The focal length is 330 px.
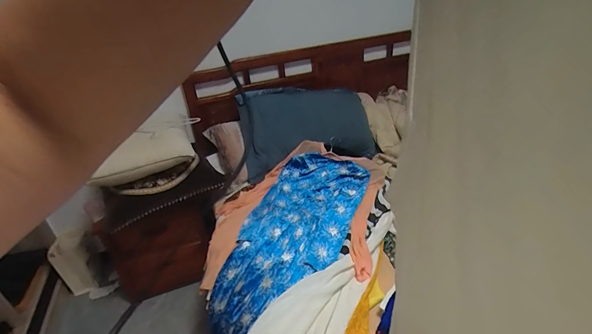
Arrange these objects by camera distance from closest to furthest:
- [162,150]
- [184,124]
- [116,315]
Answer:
[162,150] → [184,124] → [116,315]

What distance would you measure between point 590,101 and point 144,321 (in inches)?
77.53

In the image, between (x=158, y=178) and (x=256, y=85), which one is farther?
(x=256, y=85)

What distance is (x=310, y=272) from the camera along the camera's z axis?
1.10 meters

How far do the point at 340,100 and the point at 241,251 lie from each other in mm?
897

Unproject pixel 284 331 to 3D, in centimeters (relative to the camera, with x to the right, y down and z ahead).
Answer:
(-3.3, 47.2, 94.8)

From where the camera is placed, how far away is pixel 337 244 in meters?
1.20

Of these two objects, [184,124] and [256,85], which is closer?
[184,124]

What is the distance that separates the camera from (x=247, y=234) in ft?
4.02

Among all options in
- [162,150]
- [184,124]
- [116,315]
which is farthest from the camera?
[116,315]

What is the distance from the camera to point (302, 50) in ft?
5.88

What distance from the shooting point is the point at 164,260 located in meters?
1.74

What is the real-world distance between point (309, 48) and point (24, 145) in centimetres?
175.2

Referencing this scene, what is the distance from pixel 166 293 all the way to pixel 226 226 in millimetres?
695

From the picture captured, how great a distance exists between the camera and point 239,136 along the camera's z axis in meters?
1.69

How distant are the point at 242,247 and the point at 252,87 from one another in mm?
962

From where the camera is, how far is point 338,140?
165.4 centimetres

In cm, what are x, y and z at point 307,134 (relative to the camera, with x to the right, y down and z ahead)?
(5.6, -16.1, 164.0)

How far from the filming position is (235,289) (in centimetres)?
108.5

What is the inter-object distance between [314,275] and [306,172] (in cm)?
57.8

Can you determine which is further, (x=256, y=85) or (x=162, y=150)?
(x=256, y=85)

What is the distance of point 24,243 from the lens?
1.85m

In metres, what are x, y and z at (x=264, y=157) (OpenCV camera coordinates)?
(-0.158, -0.046, 1.631)
